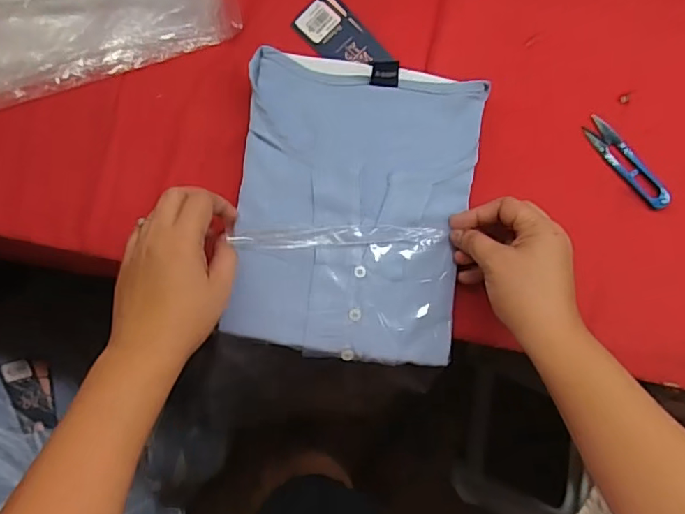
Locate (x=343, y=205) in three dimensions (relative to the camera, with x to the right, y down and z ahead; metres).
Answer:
(0.001, -0.045, 0.470)

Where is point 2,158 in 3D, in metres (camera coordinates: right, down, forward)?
(-0.332, -0.097, 0.527)

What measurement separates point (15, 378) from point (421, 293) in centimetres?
65.4

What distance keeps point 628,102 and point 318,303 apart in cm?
35.7

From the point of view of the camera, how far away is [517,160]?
513 mm

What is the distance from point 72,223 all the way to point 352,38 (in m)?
0.33

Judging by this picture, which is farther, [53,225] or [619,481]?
[53,225]

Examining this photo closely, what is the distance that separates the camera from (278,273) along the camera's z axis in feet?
1.51

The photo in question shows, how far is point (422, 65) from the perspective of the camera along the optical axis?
1.737 ft

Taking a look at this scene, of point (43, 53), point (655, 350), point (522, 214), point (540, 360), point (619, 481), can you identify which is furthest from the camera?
point (43, 53)

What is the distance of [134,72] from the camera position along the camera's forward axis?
0.54 m

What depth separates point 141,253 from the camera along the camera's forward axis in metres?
0.41

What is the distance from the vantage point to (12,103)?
1.749ft

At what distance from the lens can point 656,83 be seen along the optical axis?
51.9 centimetres

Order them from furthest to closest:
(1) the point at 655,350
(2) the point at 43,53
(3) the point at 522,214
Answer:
(2) the point at 43,53
(1) the point at 655,350
(3) the point at 522,214

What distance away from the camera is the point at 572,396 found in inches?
14.81

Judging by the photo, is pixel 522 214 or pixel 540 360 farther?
pixel 522 214

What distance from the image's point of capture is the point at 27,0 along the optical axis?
0.55m

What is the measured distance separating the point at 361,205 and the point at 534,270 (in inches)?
6.04

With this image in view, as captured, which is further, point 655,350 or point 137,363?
point 655,350

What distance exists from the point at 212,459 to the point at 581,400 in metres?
0.92

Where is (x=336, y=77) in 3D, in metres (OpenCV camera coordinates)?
(-0.006, -0.159, 0.479)

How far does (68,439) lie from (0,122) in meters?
0.35
